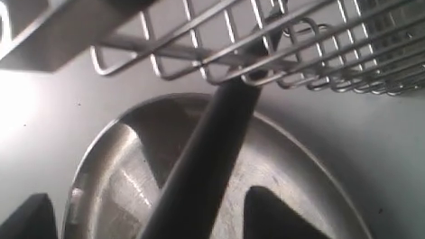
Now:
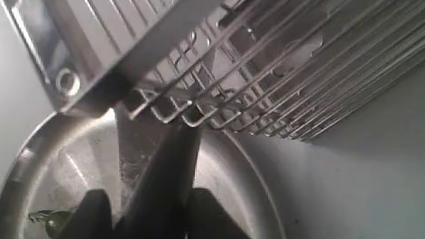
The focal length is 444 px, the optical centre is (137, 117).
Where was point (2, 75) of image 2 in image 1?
[44, 115]
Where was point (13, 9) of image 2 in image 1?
moved
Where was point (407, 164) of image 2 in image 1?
out of view
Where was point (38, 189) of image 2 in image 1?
[97, 224]
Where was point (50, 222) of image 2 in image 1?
out of view
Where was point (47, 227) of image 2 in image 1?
out of view
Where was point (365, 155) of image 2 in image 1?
out of view
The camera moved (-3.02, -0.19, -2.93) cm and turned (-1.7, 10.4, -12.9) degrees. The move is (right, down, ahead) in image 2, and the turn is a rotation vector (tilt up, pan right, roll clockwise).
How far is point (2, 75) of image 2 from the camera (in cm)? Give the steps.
In image 1: (44, 115)
Lens distortion: small
Corrected for the turn = (44, 115) rotated by (1.7, -10.4, 12.9) degrees = (-39, 70)
Parallax in x = -39 - 2 = -41 px
Pixels from centre = -39 - 137 = -176 px
Depth = (focal length * move right - pixels from centre * move ahead) / parallax = (444 * (-3.02) - (-176) * (-2.93)) / (-41) = (-1340.88 - 515.68) / (-41) = -1856.56 / (-41) = 45.3 cm
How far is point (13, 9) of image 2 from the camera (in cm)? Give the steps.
In image 1: it moved, so can't triangulate
Depth by eye: about 10.9 cm
